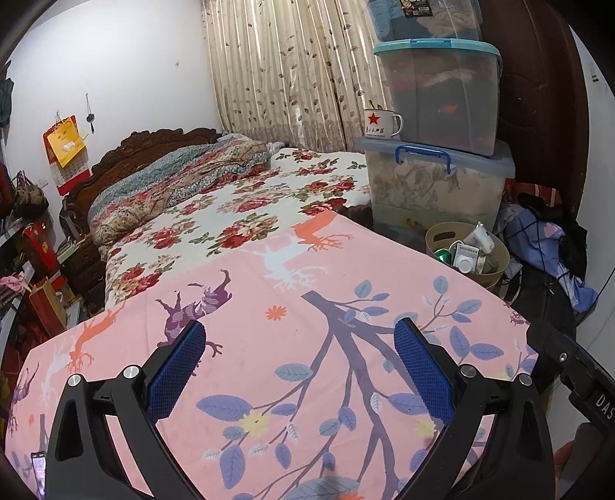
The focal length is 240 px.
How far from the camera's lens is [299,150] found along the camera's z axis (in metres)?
1.620

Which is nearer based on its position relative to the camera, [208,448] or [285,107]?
[208,448]

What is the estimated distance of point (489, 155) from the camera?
42.7 centimetres

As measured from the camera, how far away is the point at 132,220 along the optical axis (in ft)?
3.569

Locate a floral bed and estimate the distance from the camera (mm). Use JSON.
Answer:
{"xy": [230, 208], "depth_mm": 1032}

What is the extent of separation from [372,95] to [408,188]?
843 millimetres

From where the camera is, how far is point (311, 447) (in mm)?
185

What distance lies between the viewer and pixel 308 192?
990 mm

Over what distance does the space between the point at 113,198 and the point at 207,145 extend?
1051 millimetres

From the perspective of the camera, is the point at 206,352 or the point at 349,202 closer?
the point at 206,352

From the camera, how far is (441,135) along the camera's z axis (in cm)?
49.3

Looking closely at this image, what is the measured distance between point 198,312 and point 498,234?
94.4 cm

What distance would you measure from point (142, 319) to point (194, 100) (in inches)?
95.03

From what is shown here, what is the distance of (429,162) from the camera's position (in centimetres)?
50.3

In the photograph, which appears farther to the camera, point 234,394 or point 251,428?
point 234,394

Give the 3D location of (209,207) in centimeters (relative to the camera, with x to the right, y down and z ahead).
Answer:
(-46.5, -25.9, 111.1)

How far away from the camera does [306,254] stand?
49.6cm

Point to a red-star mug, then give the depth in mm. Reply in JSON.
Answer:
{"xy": [379, 122], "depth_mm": 550}

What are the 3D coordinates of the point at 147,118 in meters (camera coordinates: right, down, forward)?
(-1.474, -1.335, 1.599)

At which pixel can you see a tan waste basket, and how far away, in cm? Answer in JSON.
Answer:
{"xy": [496, 264], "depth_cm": 41.5}

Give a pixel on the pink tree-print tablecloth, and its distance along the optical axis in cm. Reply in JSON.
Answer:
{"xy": [268, 345], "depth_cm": 30.7}
